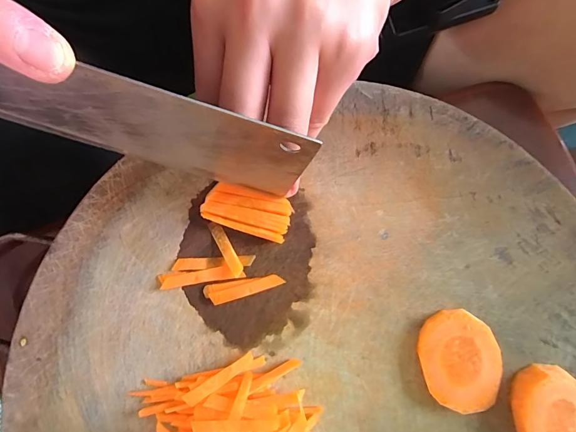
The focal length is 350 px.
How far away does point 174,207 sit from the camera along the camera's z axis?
207 mm

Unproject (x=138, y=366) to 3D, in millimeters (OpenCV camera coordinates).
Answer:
(-81, 81, 189)

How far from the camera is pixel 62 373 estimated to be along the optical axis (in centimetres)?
18.8

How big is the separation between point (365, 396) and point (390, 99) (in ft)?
0.57

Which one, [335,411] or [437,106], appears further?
[437,106]

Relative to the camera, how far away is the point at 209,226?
205 millimetres

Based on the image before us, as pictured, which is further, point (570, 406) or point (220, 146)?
point (570, 406)

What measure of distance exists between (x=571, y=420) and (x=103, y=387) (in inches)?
9.49

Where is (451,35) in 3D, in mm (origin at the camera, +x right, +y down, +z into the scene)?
(125, -138, 267)

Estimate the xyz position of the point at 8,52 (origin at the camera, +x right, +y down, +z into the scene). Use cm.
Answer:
(-8.4, -4.9, 10.5)

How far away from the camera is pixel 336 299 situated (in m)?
0.20

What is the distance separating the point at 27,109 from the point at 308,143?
13.2 centimetres

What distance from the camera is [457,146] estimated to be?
214 mm

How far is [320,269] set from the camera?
20.0 centimetres

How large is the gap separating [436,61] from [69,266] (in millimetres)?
305

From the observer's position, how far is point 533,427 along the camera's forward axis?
173mm

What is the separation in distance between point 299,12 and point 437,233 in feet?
0.46

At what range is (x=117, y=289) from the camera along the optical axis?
198 millimetres

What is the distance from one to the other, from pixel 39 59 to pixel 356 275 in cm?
16.8

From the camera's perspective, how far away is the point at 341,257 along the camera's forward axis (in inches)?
7.95

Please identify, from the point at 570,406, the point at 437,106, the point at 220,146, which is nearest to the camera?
the point at 220,146

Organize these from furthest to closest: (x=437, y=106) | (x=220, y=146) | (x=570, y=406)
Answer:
(x=437, y=106)
(x=570, y=406)
(x=220, y=146)

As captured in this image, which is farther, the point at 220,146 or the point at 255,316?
the point at 255,316
